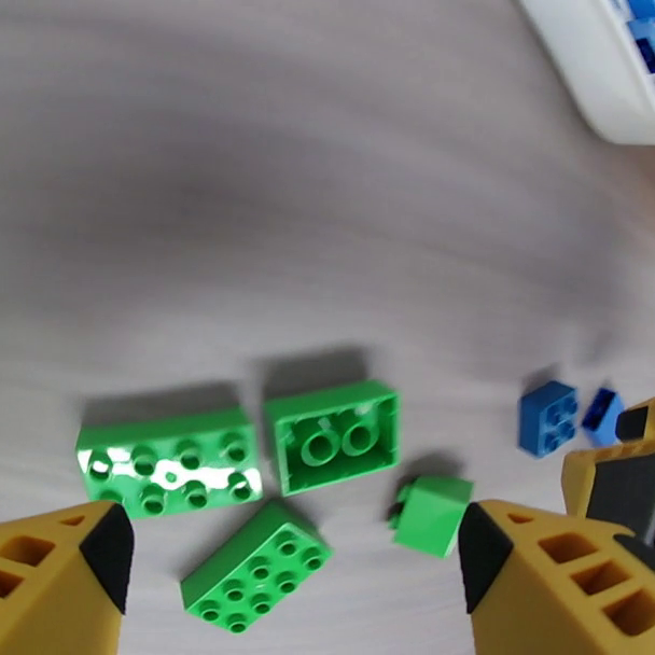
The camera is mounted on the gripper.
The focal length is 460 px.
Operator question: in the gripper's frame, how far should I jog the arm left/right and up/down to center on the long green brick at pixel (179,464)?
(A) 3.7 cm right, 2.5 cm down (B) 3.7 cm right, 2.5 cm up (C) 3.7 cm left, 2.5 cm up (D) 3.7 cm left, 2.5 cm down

D

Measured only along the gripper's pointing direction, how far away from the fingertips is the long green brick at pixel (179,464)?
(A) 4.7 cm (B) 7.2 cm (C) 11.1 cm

A

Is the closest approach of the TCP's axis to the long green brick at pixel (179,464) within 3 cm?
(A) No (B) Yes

A

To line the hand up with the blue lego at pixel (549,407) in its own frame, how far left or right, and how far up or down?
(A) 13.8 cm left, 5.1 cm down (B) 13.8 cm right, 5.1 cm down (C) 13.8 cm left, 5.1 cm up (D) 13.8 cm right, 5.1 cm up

B

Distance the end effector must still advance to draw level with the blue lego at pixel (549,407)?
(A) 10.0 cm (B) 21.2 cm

A

